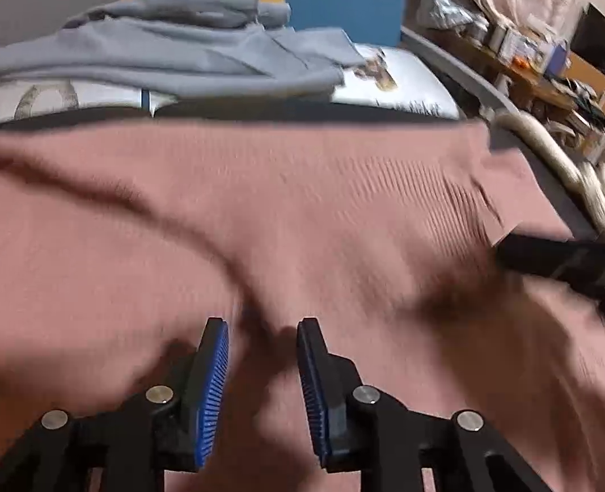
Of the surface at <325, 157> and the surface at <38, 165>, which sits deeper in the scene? The surface at <325, 157>
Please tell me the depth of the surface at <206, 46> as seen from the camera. 530mm
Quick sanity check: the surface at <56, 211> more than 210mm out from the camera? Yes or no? No
